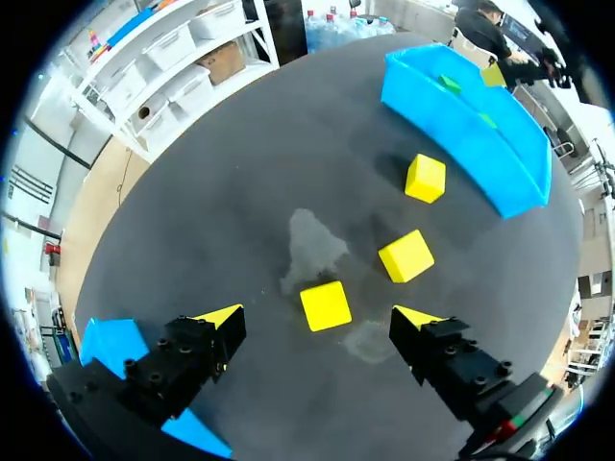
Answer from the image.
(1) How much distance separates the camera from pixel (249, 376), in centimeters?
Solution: About 15.2 centimeters.
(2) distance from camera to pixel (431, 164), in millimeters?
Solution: The depth is 155 millimeters.
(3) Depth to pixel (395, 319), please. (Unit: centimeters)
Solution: The camera is 10.8 centimeters from pixel (395, 319).
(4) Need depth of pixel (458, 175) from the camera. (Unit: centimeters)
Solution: That's 18.4 centimeters.
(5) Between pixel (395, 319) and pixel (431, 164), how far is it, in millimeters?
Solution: Approximately 136 millimeters.
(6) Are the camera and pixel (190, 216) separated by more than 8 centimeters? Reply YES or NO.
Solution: YES
